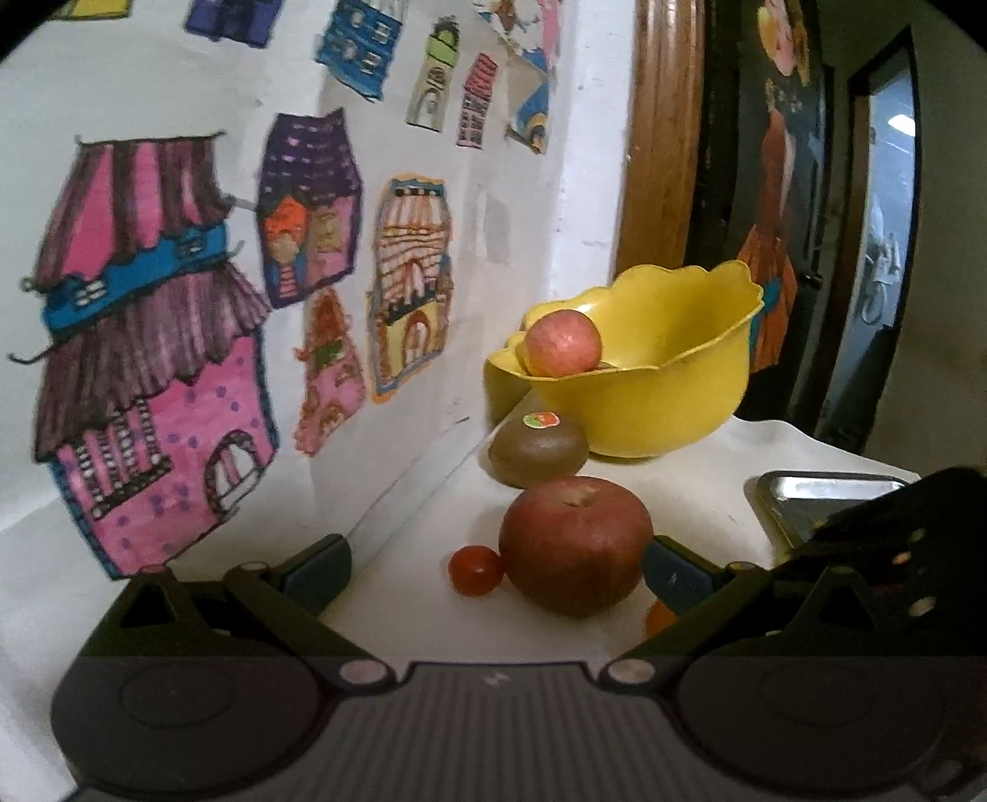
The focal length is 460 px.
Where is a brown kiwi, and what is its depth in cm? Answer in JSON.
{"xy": [540, 446], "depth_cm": 28.2}
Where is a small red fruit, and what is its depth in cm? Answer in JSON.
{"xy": [474, 566], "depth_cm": 20.4}
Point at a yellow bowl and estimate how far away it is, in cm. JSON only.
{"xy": [673, 329], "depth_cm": 39.8}
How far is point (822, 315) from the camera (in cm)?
185.5
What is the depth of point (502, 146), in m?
0.271
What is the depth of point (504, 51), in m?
0.225
